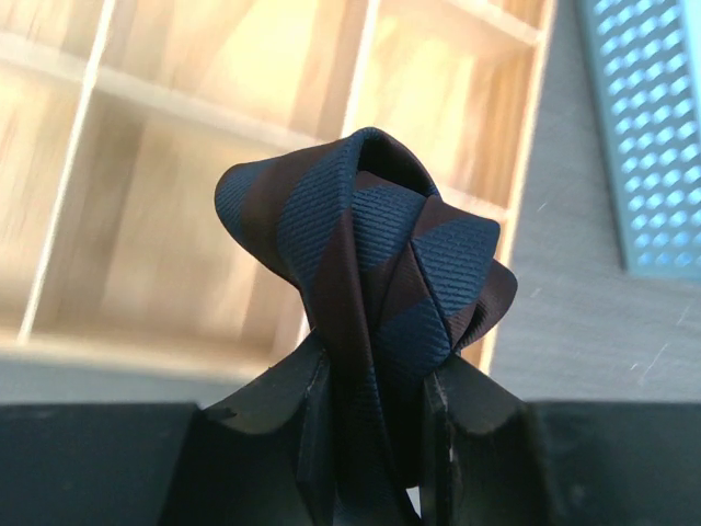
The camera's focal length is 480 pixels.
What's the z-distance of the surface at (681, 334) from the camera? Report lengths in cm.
40.2 centimetres
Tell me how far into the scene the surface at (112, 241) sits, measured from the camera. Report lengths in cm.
24.0 centimetres
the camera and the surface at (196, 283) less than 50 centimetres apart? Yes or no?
yes
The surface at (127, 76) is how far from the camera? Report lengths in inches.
9.5 inches
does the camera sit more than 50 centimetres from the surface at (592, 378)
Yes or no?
no
